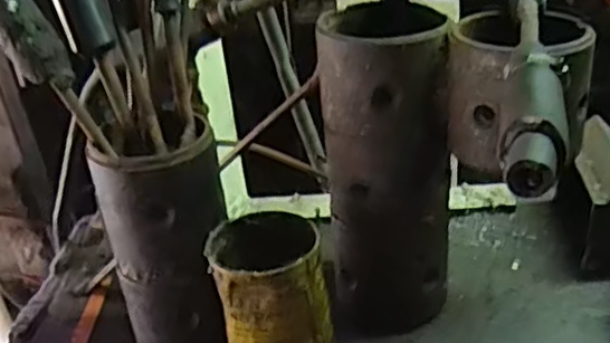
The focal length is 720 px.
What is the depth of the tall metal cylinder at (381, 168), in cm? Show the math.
Endpoints: (383, 1), (381, 332)
Actual size ≈ 24.2 cm
Size in pixels = √((383 - 381)² + (332 - 1)²) = 331 px
Depth = focal length × actual size / size in pixels = 720 × 24.2 / 331 = 52.6 cm
